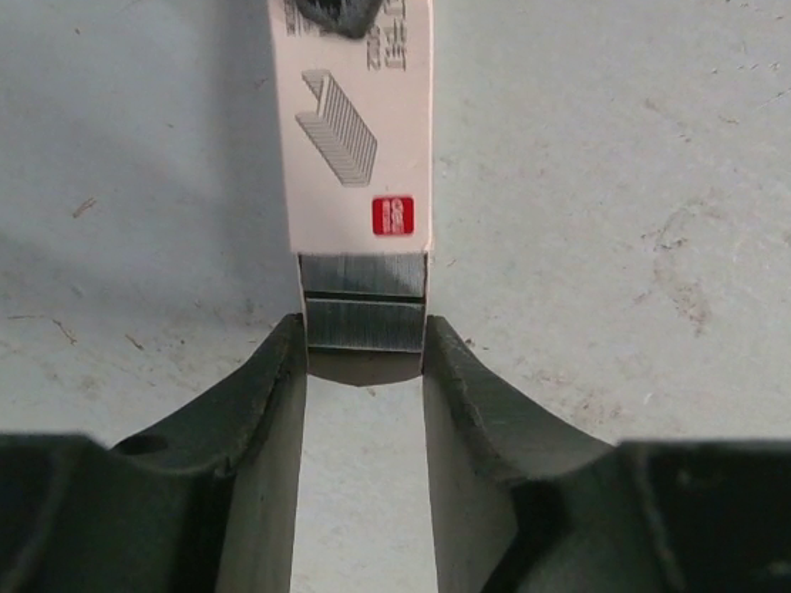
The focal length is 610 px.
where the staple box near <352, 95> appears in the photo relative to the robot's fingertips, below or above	above
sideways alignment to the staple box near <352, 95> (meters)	left 0.002
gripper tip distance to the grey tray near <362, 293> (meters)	0.019
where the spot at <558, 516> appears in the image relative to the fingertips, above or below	below
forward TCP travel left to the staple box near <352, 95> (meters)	0.015
